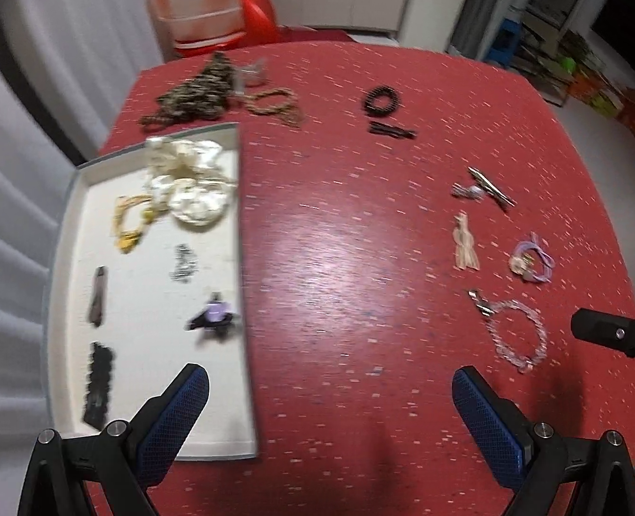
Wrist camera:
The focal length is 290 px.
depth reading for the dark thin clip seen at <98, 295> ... 21.8 cm
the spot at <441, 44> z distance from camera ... 126.8 cm
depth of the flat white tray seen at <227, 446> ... 18.1 cm
